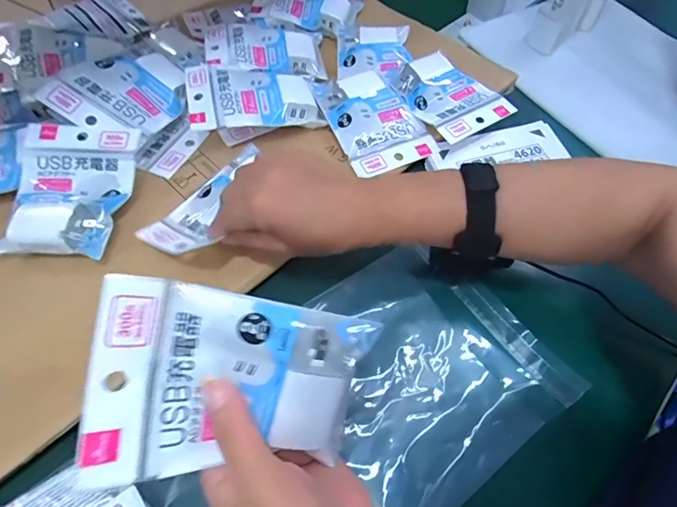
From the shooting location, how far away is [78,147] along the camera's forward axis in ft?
1.400

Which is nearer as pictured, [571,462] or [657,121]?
[571,462]

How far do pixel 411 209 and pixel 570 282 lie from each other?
6.52 inches

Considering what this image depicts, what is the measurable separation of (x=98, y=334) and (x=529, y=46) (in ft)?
1.971

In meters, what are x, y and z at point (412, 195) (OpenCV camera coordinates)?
(0.057, -0.044, 0.317)

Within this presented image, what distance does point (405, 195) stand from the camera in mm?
319

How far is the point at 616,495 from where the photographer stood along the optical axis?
10.68 inches

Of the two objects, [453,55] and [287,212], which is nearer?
[287,212]

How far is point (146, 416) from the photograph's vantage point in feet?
0.732

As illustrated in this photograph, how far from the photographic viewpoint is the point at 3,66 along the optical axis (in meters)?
0.484

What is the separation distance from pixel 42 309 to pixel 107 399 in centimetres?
20.8

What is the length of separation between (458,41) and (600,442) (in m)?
0.519

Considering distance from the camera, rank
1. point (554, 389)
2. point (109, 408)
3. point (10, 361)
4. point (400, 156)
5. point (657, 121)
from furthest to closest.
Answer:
point (657, 121), point (400, 156), point (10, 361), point (554, 389), point (109, 408)

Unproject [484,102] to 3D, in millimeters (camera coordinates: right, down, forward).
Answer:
(162, -167, 452)

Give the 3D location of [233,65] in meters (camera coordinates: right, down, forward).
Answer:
(-0.111, -0.205, 0.484)

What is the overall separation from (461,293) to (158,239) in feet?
0.874

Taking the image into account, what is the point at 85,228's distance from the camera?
392mm

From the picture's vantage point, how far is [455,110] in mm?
450

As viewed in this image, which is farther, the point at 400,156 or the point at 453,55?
the point at 453,55

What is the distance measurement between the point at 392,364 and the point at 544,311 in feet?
0.473

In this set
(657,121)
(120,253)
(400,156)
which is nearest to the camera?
(120,253)

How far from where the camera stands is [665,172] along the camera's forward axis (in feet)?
0.872

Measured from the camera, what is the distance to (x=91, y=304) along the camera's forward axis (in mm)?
380
